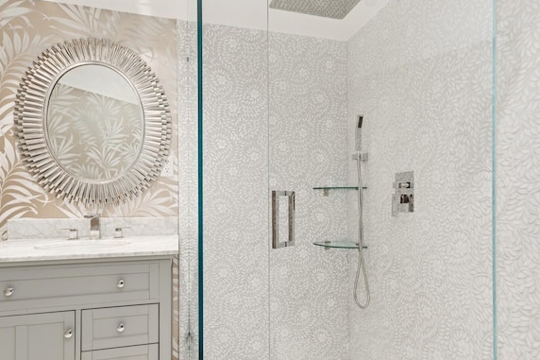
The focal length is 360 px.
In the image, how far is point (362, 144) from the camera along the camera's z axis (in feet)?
2.87

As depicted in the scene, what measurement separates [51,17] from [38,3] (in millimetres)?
96

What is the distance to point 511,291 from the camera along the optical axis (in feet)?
3.02

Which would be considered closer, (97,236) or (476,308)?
(476,308)

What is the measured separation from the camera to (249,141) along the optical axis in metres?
1.09

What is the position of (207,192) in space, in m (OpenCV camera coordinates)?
(-0.19, 0.04, 1.11)

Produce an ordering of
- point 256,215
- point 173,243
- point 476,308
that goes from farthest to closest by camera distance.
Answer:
1. point 173,243
2. point 256,215
3. point 476,308

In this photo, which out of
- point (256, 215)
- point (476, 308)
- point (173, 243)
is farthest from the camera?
point (173, 243)

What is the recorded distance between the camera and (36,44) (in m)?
1.92

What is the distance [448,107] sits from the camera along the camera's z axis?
0.75m

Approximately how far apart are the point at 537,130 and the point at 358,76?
443 millimetres

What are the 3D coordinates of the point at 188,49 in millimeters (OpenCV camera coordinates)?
(-394, -626, 1728)

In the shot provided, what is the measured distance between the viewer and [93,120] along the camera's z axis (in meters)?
2.00

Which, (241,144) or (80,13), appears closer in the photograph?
(241,144)

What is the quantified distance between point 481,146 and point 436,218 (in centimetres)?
17

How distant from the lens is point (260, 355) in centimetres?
110

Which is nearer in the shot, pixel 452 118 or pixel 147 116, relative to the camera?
pixel 452 118

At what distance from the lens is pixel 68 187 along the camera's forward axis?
195cm

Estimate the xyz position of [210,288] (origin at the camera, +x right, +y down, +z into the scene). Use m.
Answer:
(-0.19, 0.34, 1.13)

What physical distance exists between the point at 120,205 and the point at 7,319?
75 cm

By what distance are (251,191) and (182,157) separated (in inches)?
43.7

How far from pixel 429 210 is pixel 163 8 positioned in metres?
1.89

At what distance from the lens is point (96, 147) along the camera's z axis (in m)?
2.01
